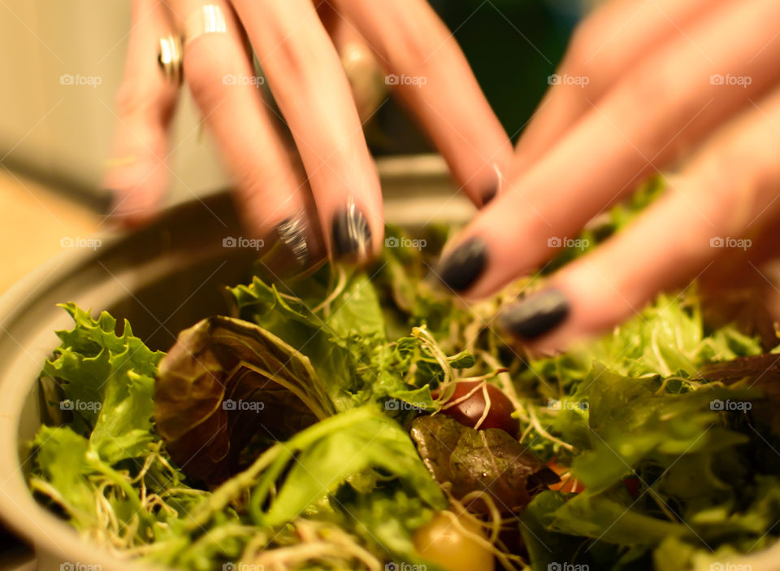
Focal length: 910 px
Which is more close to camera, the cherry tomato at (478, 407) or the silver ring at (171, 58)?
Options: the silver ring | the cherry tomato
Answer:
the cherry tomato
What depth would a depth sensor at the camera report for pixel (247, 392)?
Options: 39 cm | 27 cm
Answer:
27 cm
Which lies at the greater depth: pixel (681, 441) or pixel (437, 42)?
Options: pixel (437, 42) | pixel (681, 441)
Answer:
pixel (437, 42)
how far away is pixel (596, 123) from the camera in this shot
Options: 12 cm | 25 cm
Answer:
25 cm
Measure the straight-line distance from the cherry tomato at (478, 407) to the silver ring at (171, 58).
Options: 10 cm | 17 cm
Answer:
17 cm
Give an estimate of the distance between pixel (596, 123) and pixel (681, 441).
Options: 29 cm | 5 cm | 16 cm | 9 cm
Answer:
9 cm
